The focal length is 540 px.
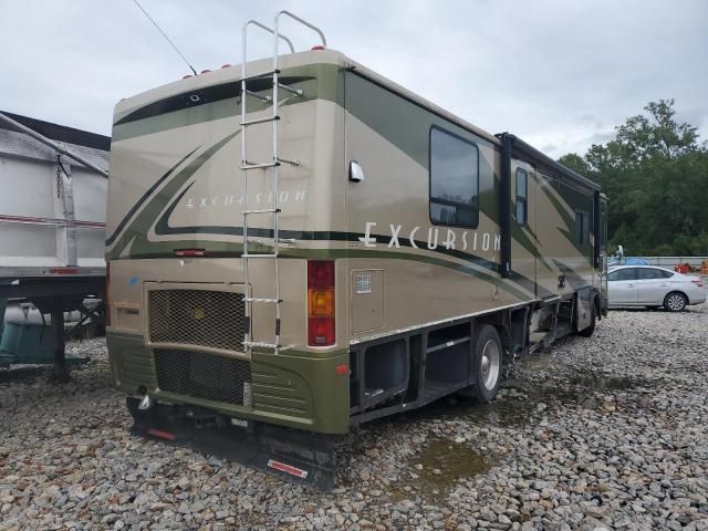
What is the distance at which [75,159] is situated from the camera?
5.55 m

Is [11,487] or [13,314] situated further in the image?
[13,314]

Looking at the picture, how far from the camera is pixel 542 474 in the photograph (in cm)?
420

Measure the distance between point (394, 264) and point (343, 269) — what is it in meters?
0.69

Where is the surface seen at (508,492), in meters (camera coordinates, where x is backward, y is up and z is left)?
(-3.88, -1.62, -1.10)

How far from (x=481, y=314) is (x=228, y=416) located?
286cm

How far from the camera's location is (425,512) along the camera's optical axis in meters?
3.61

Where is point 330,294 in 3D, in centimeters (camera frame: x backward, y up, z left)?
(-361, -19, 16)

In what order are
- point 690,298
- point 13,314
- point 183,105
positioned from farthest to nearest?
point 690,298 → point 13,314 → point 183,105

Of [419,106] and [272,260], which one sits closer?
[272,260]

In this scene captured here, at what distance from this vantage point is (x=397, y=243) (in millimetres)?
4312

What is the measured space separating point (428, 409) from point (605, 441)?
5.70 feet

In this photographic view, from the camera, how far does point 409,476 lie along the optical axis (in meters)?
4.18

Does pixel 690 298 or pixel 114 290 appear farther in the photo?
pixel 690 298

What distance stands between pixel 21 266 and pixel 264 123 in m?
2.90

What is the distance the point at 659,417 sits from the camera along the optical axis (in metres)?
5.54

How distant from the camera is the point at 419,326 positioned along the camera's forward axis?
458cm

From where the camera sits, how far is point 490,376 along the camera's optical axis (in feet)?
20.4

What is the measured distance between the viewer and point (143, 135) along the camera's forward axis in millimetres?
4594

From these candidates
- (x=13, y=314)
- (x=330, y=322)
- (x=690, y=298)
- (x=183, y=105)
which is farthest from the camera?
(x=690, y=298)

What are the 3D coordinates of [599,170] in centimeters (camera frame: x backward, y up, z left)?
(-6031, 1048, -2715)

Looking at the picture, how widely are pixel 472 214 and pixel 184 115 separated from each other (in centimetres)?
295

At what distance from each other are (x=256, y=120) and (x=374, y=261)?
131 cm
